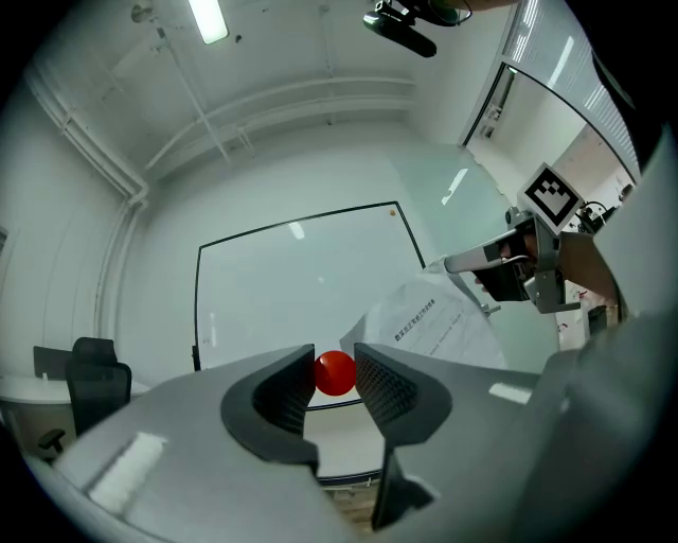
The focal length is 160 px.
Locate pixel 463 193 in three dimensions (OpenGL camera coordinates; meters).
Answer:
(1.152, 0.713, -1.162)

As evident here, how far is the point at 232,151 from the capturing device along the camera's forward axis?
1.678 meters

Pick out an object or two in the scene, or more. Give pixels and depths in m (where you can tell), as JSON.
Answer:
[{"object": "paper", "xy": [434, 325]}, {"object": "magnet", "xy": [335, 374], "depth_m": 0.101}, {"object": "whiteboard", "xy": [301, 281], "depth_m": 0.710}]

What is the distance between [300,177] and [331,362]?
1632 mm

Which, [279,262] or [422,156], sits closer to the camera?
[279,262]

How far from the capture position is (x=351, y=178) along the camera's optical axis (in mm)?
1350

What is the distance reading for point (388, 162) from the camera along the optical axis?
4.741 feet

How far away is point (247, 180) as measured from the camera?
1.415m

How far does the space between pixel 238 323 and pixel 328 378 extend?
734 mm

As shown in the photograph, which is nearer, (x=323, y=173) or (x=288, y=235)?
(x=288, y=235)

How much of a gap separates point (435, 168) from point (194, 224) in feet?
8.325

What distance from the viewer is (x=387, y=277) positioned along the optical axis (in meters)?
0.711

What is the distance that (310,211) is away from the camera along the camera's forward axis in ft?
3.992

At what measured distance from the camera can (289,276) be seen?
0.718 metres

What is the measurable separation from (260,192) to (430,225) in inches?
59.32

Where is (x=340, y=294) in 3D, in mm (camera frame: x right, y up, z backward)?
(11, -102, -690)

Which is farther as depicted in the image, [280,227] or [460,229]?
[460,229]

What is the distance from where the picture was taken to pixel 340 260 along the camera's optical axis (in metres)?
0.738
